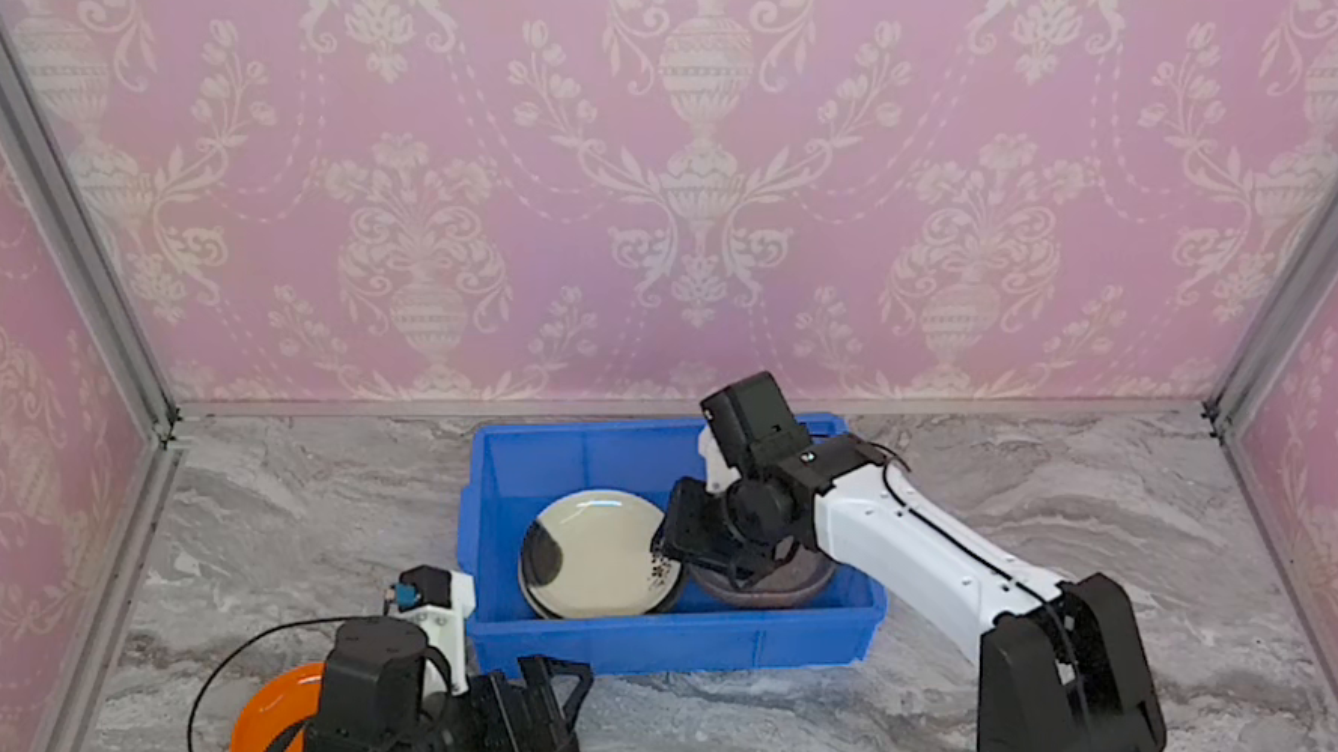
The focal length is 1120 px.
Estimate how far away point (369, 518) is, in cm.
114.7
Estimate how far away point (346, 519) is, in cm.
114.9
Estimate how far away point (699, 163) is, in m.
1.036
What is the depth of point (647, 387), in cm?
125.5
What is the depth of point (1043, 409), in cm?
125.8
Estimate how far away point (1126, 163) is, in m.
1.035
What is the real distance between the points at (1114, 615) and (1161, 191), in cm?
60.0
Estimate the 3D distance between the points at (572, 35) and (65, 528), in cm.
67.5
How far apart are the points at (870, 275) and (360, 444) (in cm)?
56.6
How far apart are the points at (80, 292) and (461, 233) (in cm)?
38.3
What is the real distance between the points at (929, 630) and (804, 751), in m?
0.179
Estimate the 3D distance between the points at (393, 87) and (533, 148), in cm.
13.1
